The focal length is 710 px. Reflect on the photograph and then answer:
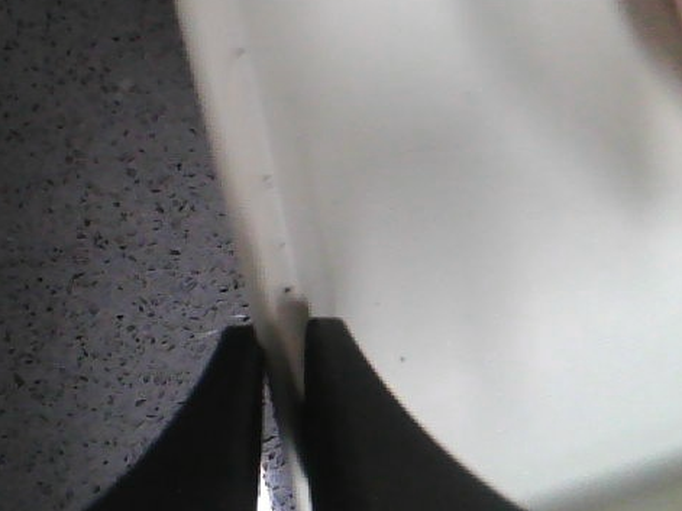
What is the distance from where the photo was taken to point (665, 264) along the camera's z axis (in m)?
0.159

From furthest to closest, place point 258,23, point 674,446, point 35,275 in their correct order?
point 35,275 → point 674,446 → point 258,23

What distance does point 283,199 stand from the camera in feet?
0.444

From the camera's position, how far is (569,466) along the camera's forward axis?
0.145 meters

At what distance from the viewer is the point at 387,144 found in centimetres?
13.3

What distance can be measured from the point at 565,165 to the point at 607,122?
13 millimetres

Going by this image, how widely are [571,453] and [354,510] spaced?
85mm

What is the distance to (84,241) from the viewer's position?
0.222 metres

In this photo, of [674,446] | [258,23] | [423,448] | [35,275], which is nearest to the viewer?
[423,448]

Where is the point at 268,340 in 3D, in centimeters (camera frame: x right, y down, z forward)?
(-1.4, 1.6, 13.5)

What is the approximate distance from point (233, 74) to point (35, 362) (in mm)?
134

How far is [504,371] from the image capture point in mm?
140

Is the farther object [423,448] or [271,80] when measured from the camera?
[271,80]

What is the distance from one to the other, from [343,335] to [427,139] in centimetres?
4.4

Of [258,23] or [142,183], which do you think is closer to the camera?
[258,23]

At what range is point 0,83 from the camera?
209 mm

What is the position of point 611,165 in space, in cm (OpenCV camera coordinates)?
(5.5, -1.9, 15.2)

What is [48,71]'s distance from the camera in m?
0.211

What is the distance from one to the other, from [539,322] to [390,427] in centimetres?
6.6

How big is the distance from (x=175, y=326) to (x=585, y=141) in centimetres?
14.0

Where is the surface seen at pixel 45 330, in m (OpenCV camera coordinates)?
(-0.093, 0.024, 0.223)

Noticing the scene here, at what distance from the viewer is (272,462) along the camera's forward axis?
23.6 centimetres
